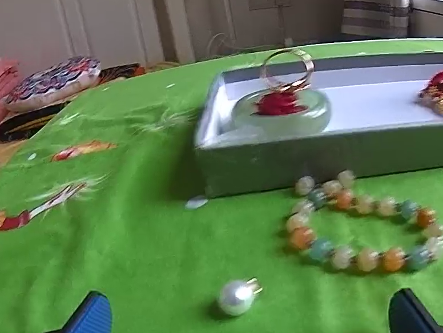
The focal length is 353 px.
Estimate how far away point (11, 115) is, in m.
1.005
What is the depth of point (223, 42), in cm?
135.5
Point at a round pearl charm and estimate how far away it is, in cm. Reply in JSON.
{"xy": [233, 297], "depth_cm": 13.4}
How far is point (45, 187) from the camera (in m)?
0.260
